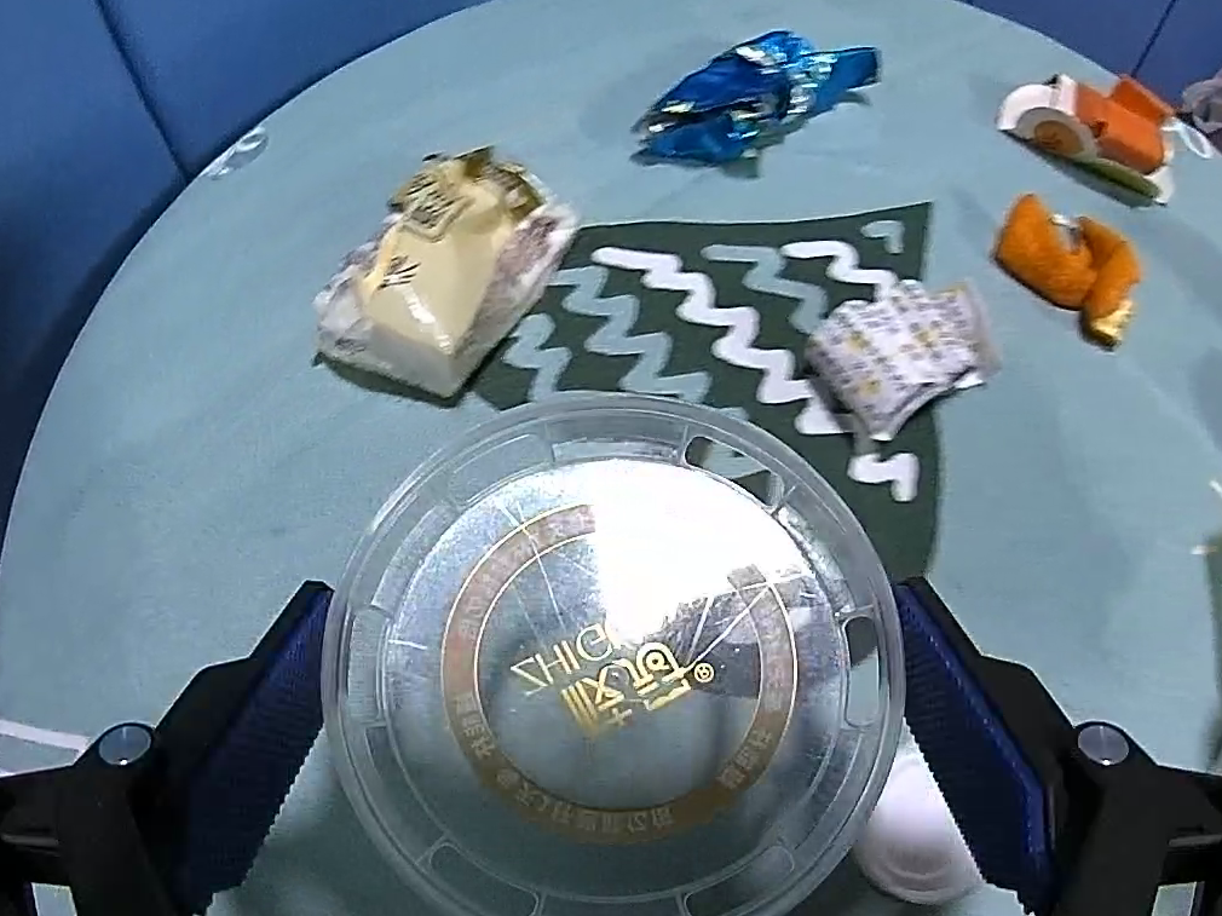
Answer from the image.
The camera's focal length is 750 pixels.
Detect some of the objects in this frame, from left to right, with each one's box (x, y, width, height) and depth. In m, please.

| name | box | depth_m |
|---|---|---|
| beige food package | [316, 148, 262, 249] | 0.187 |
| blue foil wrapper | [638, 30, 242, 135] | 0.222 |
| white round cap | [854, 744, 130, 161] | 0.140 |
| orange peel | [993, 194, 148, 153] | 0.208 |
| orange and white package | [997, 74, 178, 128] | 0.223 |

